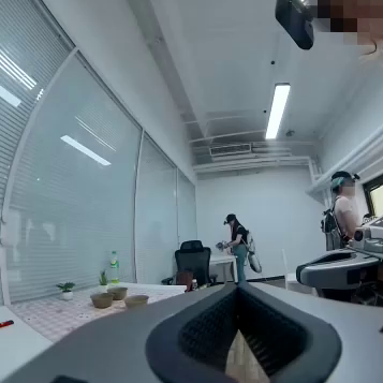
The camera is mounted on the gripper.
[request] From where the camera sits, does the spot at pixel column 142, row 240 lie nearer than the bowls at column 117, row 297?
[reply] no
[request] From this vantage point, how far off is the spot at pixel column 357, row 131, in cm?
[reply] 176.2 cm
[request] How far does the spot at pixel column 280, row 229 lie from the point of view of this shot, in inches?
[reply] 128.4 in
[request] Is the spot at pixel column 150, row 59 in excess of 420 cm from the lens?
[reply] no
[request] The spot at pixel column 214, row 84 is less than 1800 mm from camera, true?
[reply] no
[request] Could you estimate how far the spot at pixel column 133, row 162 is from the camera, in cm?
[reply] 176.5 cm
